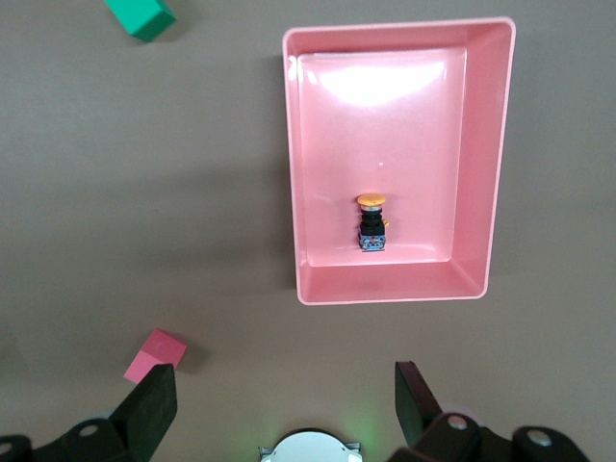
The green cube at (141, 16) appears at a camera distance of 42cm.
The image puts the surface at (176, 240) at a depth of 56cm.
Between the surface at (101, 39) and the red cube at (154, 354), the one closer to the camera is the surface at (101, 39).
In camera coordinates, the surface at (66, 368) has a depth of 64cm.
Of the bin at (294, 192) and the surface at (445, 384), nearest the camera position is the bin at (294, 192).
